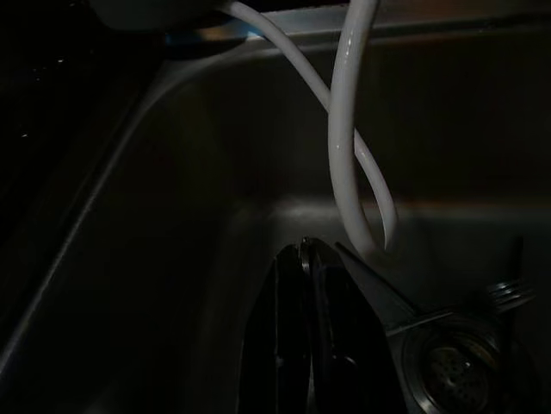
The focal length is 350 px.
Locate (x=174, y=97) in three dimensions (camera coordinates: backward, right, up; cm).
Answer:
(-26.3, -7.5, 7.9)

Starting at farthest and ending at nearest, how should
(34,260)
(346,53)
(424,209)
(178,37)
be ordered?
(424,209)
(178,37)
(34,260)
(346,53)

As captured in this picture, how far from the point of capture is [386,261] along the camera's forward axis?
0.110 m

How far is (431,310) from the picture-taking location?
32.6 centimetres

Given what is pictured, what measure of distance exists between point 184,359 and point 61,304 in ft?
0.523

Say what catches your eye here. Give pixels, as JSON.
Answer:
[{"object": "fork", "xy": [506, 291]}]

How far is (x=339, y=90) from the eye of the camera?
9.7 centimetres

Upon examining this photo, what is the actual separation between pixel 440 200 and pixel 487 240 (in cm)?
5.9

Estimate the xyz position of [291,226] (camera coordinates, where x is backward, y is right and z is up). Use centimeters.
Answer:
(-38.6, 2.0, -2.7)

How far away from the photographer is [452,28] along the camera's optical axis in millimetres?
225

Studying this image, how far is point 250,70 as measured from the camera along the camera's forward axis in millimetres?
261

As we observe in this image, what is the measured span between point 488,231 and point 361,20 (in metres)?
0.327

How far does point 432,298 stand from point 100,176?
0.305 m

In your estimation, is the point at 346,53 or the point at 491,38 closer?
the point at 346,53

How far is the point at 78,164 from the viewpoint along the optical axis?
20.8cm

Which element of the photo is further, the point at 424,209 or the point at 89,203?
the point at 424,209

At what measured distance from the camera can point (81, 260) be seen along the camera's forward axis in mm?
195

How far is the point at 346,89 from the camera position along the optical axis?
0.315 ft
